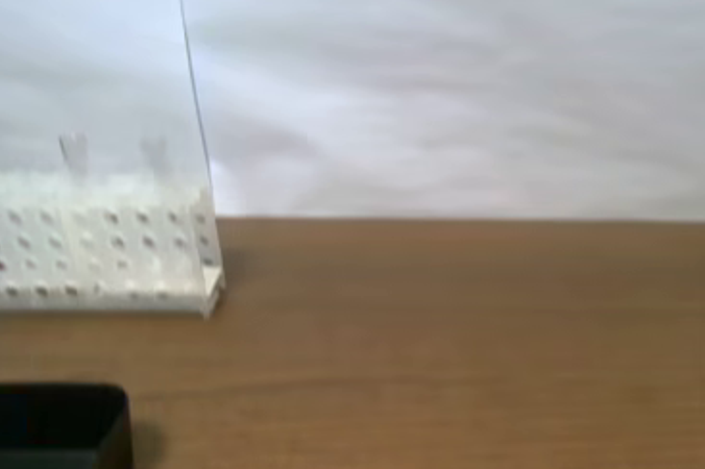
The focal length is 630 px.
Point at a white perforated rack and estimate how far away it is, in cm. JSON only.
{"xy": [66, 241], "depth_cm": 43.9}
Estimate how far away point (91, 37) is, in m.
0.538
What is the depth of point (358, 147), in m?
0.594
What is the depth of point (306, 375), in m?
0.411
